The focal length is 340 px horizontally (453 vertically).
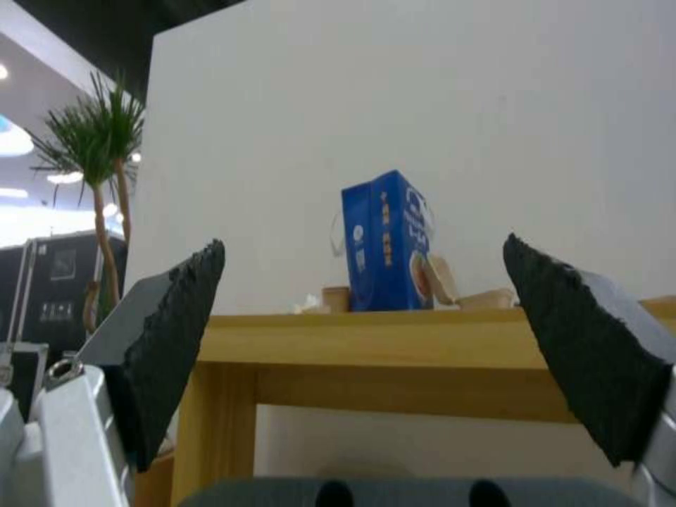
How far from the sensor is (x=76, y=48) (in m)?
4.287

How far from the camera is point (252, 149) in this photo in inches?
66.68

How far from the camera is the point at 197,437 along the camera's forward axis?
41.16 inches

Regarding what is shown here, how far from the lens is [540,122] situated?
1.263m

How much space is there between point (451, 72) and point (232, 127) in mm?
1073

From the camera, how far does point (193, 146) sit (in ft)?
6.002

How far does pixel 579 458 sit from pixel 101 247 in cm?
277.2

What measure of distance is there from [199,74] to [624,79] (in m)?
1.952

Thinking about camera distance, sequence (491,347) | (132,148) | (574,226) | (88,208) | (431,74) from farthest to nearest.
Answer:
(88,208)
(132,148)
(431,74)
(574,226)
(491,347)

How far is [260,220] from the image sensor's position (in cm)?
159.3

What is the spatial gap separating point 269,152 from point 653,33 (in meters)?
1.512

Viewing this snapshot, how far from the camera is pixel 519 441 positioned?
1.136m

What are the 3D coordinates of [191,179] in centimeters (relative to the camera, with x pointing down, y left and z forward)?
(-29.4, 77.8, 178.8)

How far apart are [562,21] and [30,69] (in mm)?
5337

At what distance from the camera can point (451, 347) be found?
0.848m

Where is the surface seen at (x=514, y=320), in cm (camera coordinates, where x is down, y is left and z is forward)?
(11.7, -41.3, 81.6)

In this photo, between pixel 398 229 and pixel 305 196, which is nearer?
pixel 398 229

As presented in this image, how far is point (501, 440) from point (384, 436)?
39.7cm

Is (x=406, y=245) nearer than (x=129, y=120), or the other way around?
(x=406, y=245)

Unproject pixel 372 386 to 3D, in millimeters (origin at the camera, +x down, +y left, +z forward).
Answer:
(349, -115, 1216)

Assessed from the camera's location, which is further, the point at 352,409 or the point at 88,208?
the point at 88,208

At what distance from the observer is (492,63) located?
137.5 centimetres

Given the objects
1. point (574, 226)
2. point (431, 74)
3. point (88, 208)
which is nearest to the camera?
point (574, 226)
